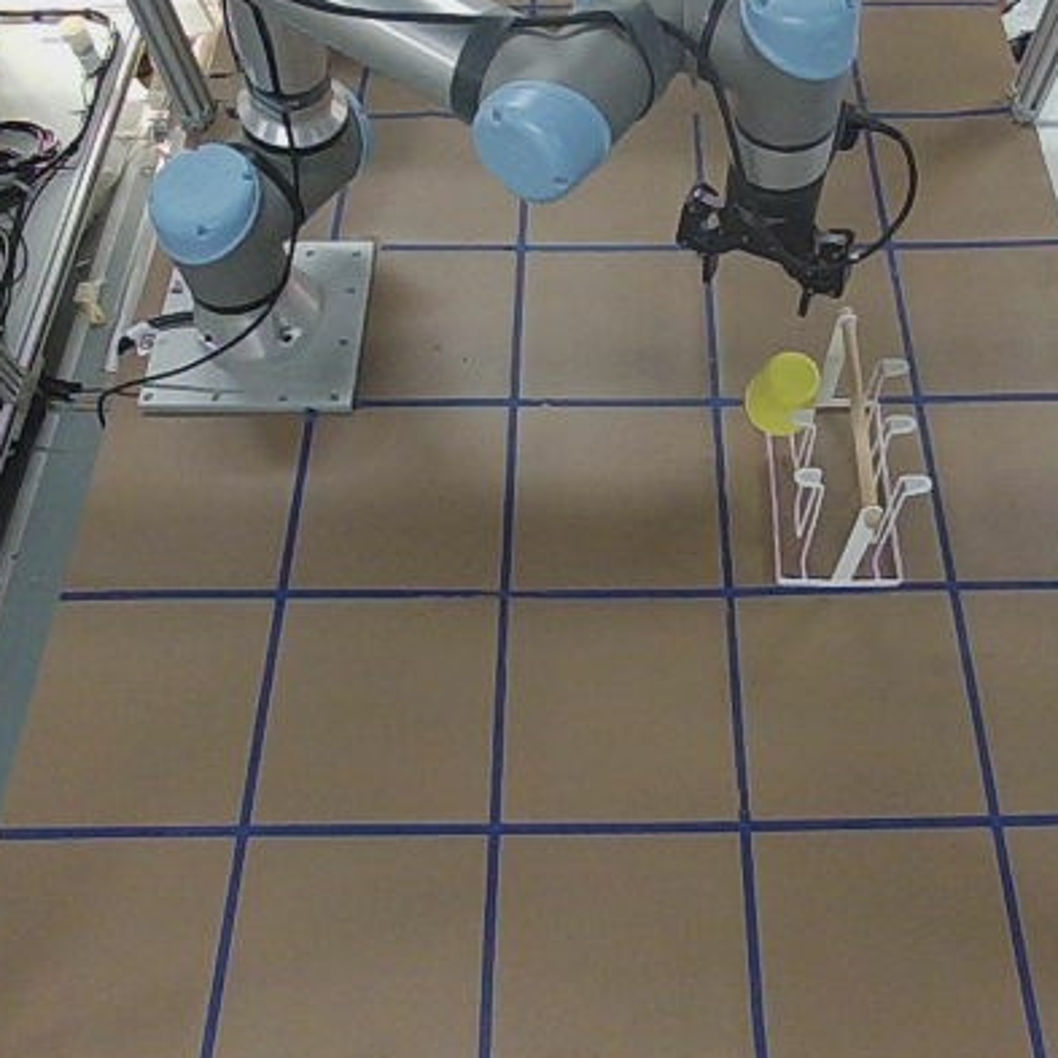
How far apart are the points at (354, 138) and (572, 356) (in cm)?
35.1
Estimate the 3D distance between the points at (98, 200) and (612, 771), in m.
1.973
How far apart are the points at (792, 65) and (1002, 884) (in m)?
0.747
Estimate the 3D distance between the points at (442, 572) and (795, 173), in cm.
58.2
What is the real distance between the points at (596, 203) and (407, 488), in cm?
48.2
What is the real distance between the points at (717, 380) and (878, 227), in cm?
33.1
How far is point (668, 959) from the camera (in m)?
0.888
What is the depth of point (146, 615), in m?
1.053
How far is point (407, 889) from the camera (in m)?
0.920
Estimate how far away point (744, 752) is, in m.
0.979
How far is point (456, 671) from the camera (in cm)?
102.3
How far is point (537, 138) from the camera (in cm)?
59.1
